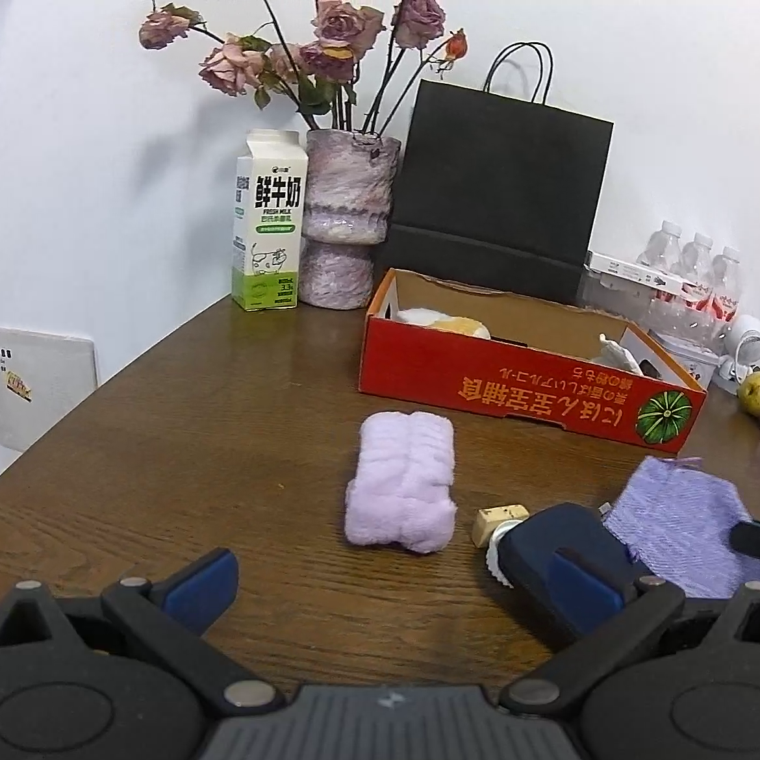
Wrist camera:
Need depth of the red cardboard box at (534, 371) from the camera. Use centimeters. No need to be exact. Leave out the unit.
40
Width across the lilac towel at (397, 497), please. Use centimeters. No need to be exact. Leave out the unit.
5
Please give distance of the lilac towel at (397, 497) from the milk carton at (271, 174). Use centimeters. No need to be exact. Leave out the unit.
46
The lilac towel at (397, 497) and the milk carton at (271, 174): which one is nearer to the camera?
lilac towel
